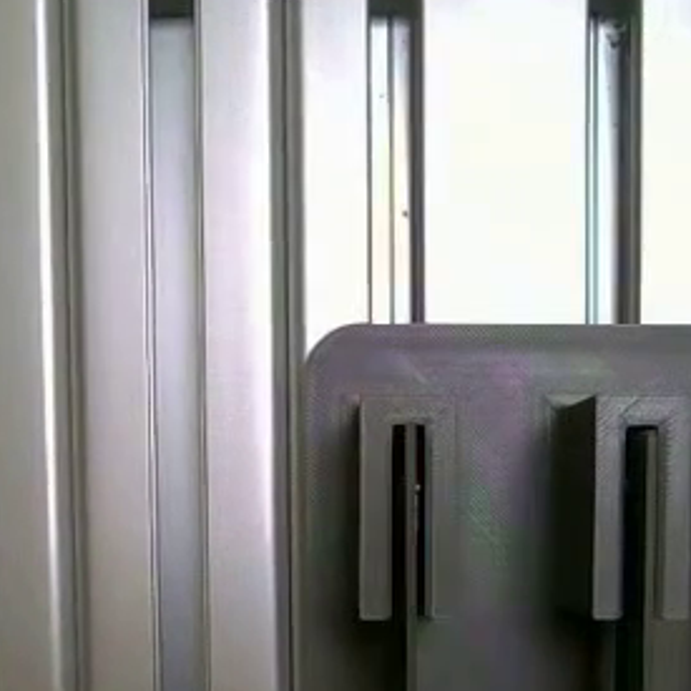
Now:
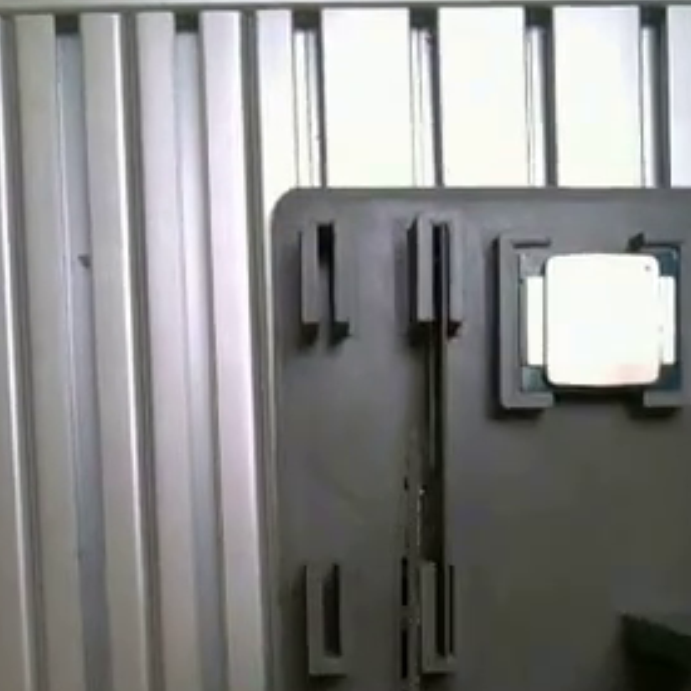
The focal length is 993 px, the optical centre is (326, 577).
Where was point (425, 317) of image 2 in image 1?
[606, 613]
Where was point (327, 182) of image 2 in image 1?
[418, 302]
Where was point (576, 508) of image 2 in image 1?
out of view
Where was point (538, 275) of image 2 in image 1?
out of view
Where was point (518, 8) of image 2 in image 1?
out of view
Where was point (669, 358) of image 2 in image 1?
out of view
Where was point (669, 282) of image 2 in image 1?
out of view
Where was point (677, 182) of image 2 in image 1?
out of view
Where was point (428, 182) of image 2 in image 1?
[603, 305]
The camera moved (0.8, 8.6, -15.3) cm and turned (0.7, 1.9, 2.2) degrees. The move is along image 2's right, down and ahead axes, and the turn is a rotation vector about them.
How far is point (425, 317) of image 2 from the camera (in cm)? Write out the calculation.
Same point in image 1: (606, 613)
Lens distortion: small
Without the rotation = (606, 613) rotated by (-0.7, -1.9, -2.2) degrees = (572, 615)
Shift in y = 615 - 317 = 298 px
Pixels from centre = 615 - 577 = 38 px
Depth = (focal length * move down - pixels from centre * move ahead) / shift = (993 * 8.6 - 38 * (-15.3)) / 298 = (8539.8 - (-581.4)) / 298 = 9121.2 / 298 = 30.6 cm
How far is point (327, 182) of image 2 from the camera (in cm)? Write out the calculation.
Same point in image 1: (418, 302)
Lens distortion: small
Without the rotation = (418, 302) rotated by (-0.7, -1.9, -2.2) degrees = (374, 313)
Shift in y = 313 - 182 = 131 px
Pixels from centre = 313 - 577 = -264 px
Depth = (focal length * move down - pixels from centre * move ahead) / shift = (993 * 8.6 - (-264) * (-15.3)) / 131 = (8539.8 - 4039.2) / 131 = 4500.6 / 131 = 34.4 cm
